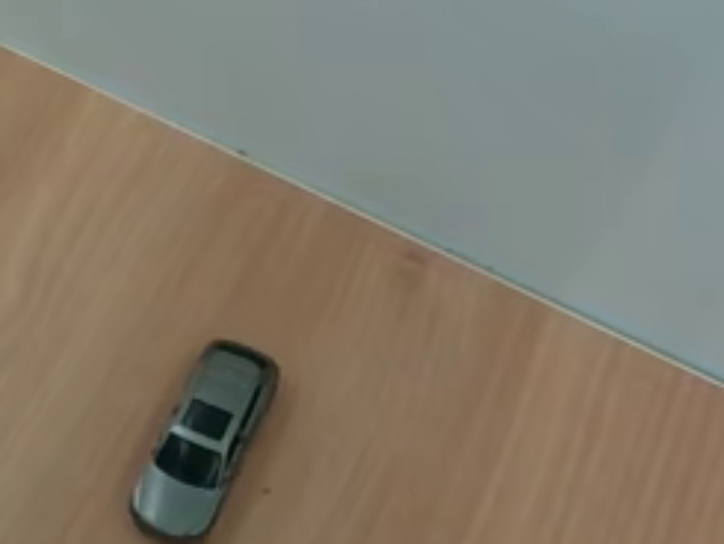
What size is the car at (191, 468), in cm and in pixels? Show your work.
Real size ≈ 6.4 cm
Edge pixels: (159, 536), (249, 350)
Apparent size = √((249 − 159)² + (536 − 350)²) = 207 px
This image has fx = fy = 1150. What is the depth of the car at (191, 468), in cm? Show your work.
Depth = focal length × real size / apparent size = 1150 × 6.4 / 207 = 35.6 cm
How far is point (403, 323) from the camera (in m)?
0.389
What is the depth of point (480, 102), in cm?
32.5
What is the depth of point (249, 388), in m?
0.354
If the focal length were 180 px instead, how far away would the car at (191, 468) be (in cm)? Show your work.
Depth = focal length × real size / apparent size = 180 × 6.4 / 207 = 5.6 cm
